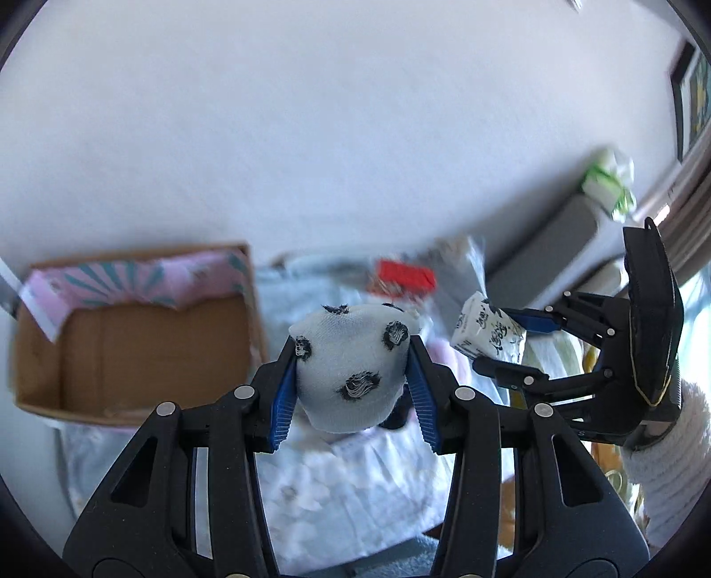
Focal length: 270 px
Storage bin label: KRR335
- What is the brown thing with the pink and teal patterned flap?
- It is an open cardboard box.
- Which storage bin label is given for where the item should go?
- KRR335
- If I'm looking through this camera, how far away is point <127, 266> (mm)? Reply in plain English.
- Point <127, 266> sits about 223 millimetres away.
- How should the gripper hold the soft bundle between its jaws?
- Squeeze it gently but firmly enough that it doesn't slip out.
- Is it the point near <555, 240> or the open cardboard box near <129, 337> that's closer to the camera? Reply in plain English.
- That would be the open cardboard box.
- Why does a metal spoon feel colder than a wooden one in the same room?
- Metal conducts heat away from your hand faster than wood does.
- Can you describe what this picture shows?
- A black gripper holds a bundled white cloth with dark markings above a cluttered surface, with an open box on the left and a second black gripper on the right holding a small white item with dark print.
